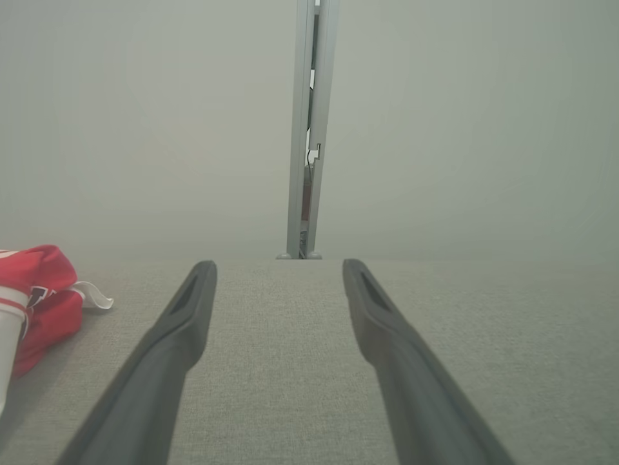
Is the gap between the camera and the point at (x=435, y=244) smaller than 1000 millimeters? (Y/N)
Y
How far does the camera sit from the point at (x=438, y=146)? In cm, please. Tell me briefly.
In this image, the depth of the point at (x=438, y=146) is roughly 68.9 centimeters.
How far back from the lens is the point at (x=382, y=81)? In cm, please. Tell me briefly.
The distance from the camera to the point at (x=382, y=81) is 61.8 centimeters.
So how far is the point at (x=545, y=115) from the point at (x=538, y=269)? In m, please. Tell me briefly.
Taking depth into account, the point at (x=545, y=115) and the point at (x=538, y=269) are 0.390 meters apart.
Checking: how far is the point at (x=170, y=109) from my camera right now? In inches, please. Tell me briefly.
The point at (x=170, y=109) is at a depth of 22.6 inches.
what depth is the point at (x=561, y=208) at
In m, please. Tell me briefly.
The point at (x=561, y=208) lies at roughly 0.793 meters from the camera.
